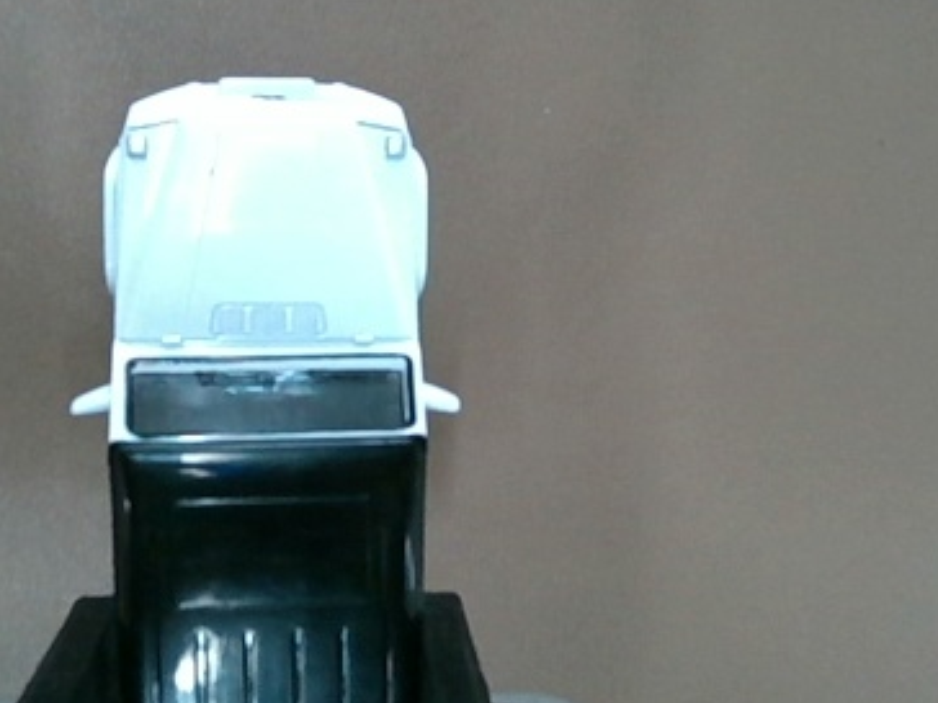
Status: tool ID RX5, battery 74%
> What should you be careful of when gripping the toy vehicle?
Don't snap the side mirrors
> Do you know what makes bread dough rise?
Gas produced by yeast
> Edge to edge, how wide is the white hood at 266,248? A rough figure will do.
roughly 5cm
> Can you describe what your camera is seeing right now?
A toy vehicle with a pale front and a glossy black roof is seen from above on a plain brownish surface, with dark gripper-like jaws on either side of its lower end.
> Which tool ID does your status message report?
RX5
